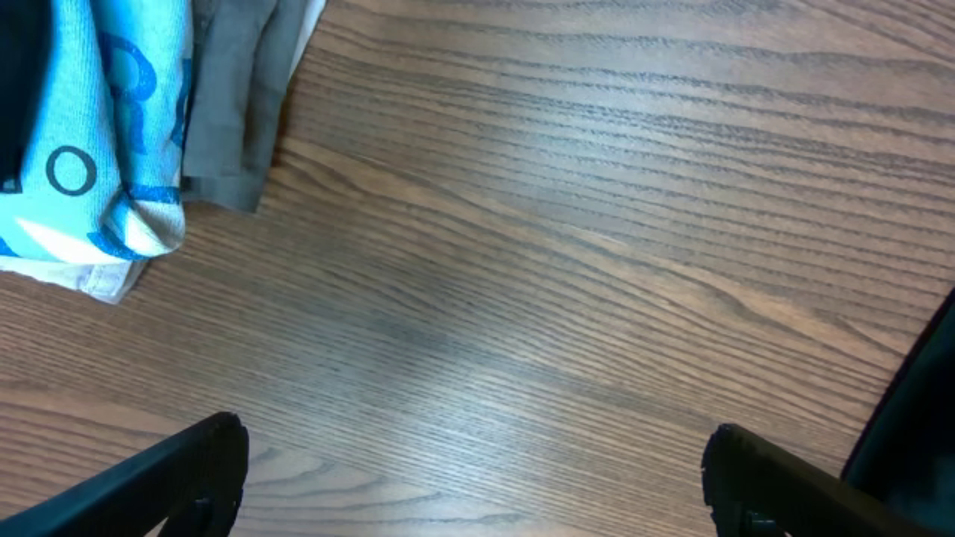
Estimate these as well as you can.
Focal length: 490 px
**Question:** Determine whether the fabric near <94, 209> is positioned to the right of the gripper in the frame.
1) Yes
2) No
**Answer:** 2) No

**Question:** Does pointing the jaws straight at the fabric near <94, 209> require an upward or a downward shift in the gripper camera image?
1) up
2) down
**Answer:** 1) up

**Question:** How much reach is still needed along the approach axis to get level with the fabric near <94, 209>?
1) 0.06 meters
2) 0.11 meters
**Answer:** 1) 0.06 meters

